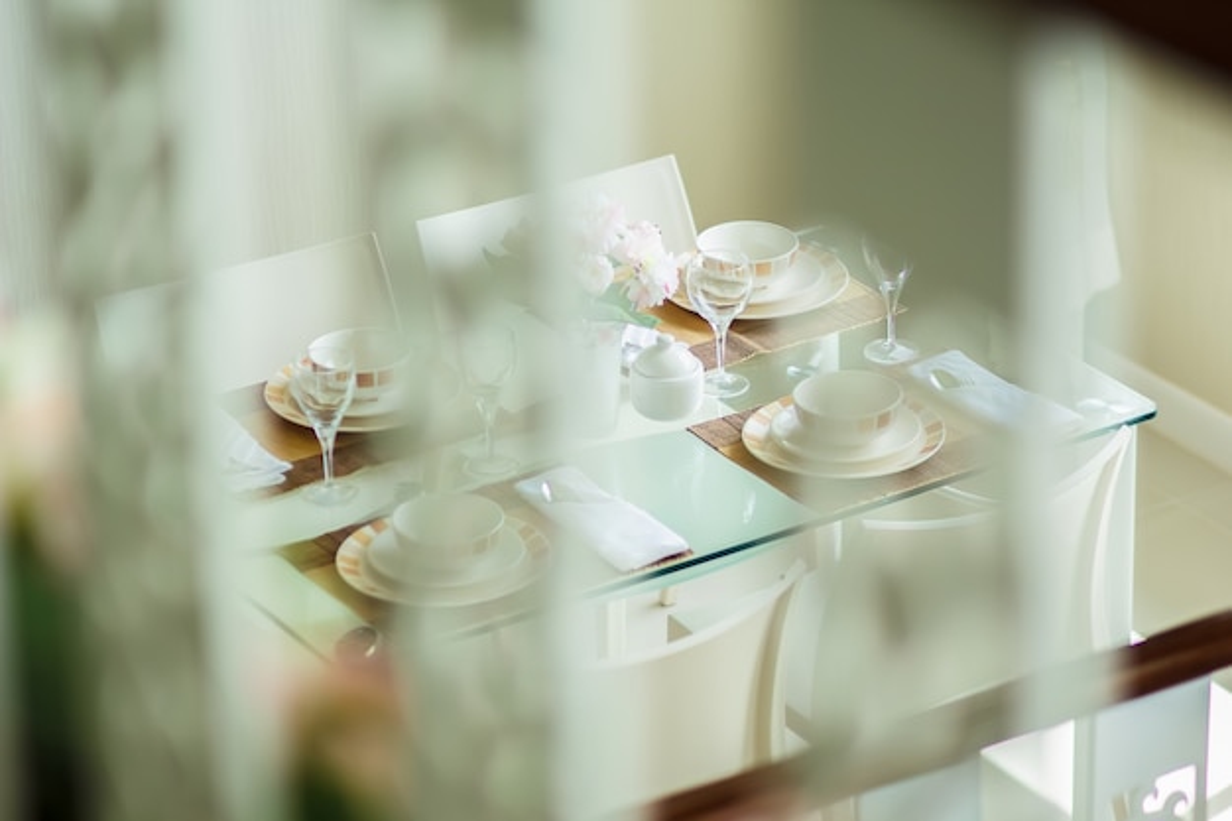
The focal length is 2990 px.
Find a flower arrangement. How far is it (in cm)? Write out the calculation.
Location: (611, 260)
Edge pixels: (522, 221), (674, 292)
Span in pixels = √((674 - 522)² + (292 - 221)²) = 168 px
True span ≈ 27.9 cm
Depth = focal length × true span / span in pixels = 2990 × 27.9 / 168 = 496.6 cm
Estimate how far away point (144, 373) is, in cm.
236.1
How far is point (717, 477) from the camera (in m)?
4.802
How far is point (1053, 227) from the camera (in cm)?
192.9
